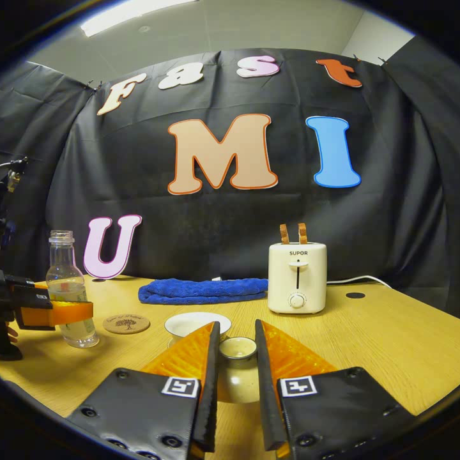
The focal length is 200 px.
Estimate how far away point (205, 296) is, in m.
0.510
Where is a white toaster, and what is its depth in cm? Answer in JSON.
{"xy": [296, 278], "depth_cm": 40.2}
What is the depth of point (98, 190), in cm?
79.3
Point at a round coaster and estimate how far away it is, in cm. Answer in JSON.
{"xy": [126, 322], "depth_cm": 32.4}
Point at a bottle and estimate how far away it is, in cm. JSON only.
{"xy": [69, 291], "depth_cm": 19.5}
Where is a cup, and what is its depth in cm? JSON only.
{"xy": [196, 322], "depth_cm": 26.3}
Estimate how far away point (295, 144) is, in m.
0.650
